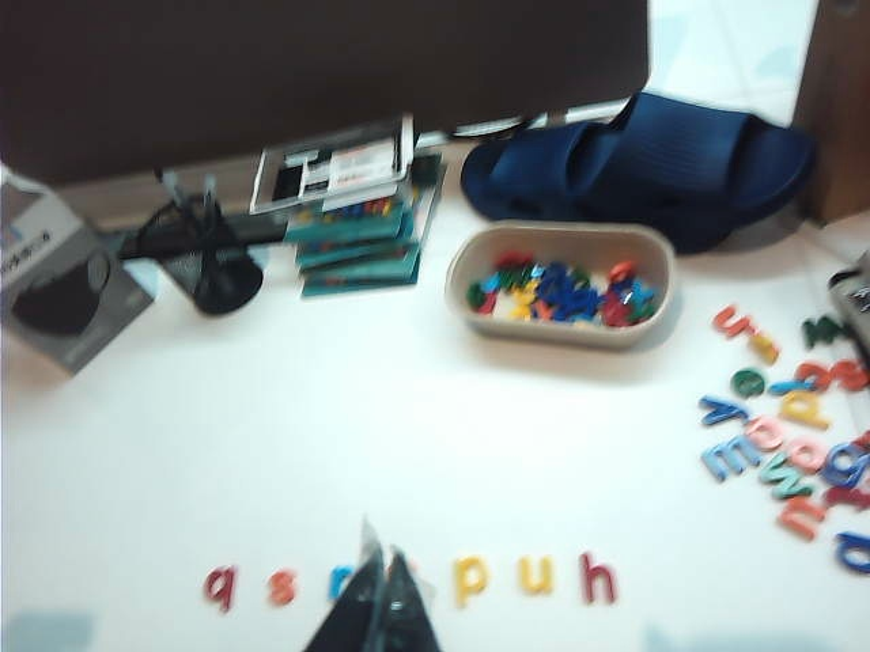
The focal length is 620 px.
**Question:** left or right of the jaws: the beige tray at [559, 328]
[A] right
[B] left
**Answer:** A

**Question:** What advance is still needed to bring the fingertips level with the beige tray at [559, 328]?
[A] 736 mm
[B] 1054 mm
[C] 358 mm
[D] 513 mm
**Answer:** C

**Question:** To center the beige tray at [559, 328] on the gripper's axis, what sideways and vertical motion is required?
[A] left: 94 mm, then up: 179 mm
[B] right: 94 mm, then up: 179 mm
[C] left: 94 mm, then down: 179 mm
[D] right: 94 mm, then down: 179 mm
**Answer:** D

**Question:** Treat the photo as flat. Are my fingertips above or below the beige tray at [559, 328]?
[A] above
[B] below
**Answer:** B

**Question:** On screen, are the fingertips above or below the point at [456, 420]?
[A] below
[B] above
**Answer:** A

